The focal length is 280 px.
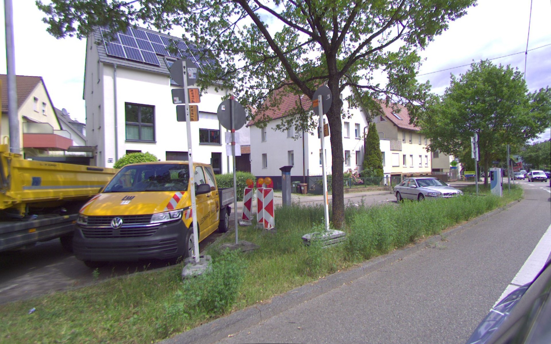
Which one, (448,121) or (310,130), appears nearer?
(310,130)

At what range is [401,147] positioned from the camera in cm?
3638

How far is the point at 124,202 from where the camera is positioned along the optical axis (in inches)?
182

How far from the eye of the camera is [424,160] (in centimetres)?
4140

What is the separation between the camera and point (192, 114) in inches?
173

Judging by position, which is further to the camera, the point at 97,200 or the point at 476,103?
the point at 476,103

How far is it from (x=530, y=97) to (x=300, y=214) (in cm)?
2622

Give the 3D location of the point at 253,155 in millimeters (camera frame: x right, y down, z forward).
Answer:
(-2116, -1525, 33415)

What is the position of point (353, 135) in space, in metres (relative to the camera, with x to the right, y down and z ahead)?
(8.89, -3.42, 30.76)

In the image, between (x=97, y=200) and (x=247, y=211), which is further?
(x=247, y=211)

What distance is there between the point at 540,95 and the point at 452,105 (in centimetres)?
596

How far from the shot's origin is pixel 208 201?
20.4ft

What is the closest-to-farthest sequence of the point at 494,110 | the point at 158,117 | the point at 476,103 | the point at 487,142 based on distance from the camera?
1. the point at 158,117
2. the point at 476,103
3. the point at 487,142
4. the point at 494,110

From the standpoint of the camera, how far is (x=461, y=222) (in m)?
7.87

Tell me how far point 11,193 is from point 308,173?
23.3 meters

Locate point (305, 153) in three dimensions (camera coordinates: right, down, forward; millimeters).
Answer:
(3151, -1374, 26786)

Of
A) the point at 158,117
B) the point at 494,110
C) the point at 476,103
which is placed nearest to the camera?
the point at 158,117

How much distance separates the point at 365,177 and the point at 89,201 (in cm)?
2532

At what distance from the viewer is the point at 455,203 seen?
343 inches

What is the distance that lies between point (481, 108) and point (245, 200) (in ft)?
71.5

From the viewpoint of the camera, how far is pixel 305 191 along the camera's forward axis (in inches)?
1010

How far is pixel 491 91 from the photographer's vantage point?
21838 millimetres

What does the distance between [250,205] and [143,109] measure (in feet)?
48.4
